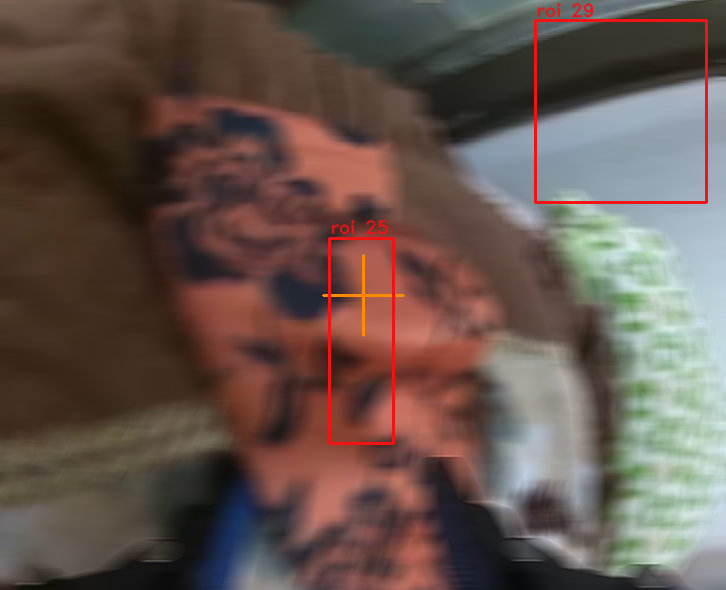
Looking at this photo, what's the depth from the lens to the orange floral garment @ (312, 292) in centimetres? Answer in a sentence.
The camera sees the orange floral garment @ (312, 292) at a depth of 12.2 centimetres.
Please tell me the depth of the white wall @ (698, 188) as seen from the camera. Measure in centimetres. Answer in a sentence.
The estimated depth of the white wall @ (698, 188) from the camera is 70.1 centimetres.
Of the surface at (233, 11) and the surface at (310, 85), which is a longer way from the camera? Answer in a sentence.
Depth comparison of the surface at (233, 11) and the surface at (310, 85): the farther is the surface at (310, 85).
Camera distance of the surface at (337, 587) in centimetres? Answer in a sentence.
The camera depth at the surface at (337, 587) is 11.7 centimetres.
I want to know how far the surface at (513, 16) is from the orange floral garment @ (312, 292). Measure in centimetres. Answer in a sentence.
distance from the surface at (513, 16) to the orange floral garment @ (312, 292) is roughly 66.2 centimetres
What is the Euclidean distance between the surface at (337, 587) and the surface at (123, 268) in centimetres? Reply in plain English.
Straight-line distance, the surface at (337, 587) to the surface at (123, 268): 11.4 centimetres.
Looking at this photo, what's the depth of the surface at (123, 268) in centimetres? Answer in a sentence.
From the lens, the surface at (123, 268) is about 8.7 centimetres away.
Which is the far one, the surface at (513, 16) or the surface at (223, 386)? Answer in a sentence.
Between the surface at (513, 16) and the surface at (223, 386), the one lying at greater depth is the surface at (513, 16).
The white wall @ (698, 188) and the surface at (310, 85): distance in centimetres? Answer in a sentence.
The actual distance between the white wall @ (698, 188) and the surface at (310, 85) is close to 92.0 centimetres.
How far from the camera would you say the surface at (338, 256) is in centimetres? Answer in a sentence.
From the viewpoint of this photo, the surface at (338, 256) is 13.4 centimetres away.
